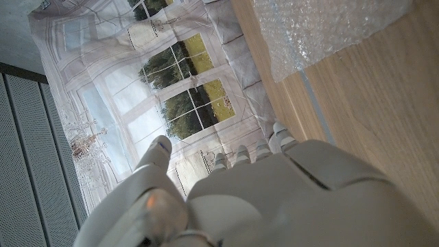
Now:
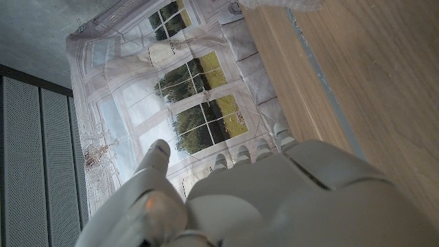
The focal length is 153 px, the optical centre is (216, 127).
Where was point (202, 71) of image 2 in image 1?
[187, 55]
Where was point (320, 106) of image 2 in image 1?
[298, 92]
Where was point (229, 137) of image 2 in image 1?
[217, 121]
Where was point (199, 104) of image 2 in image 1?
[187, 90]
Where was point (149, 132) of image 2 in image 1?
[137, 119]
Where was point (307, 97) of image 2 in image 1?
[288, 83]
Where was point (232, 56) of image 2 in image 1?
[218, 39]
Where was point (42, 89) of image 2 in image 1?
[7, 75]
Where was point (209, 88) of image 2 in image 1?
[196, 73]
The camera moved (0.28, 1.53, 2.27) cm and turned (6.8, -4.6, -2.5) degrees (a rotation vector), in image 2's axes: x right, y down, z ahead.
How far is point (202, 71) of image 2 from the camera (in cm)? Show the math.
In image 1: (187, 55)
Lens distortion: small, but non-square pixels can throw off triangulation
Depth by eye ≈ 60.2 cm
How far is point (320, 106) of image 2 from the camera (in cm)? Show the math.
In image 1: (298, 92)
Lens distortion: small
Corrected for the turn = (298, 92) rotated by (-6.8, 4.6, 2.5) degrees = (314, 113)
Disparity in y = 113 - 106 = 7 px, too small to triangulate
Depth by eye ≈ 30.6 cm
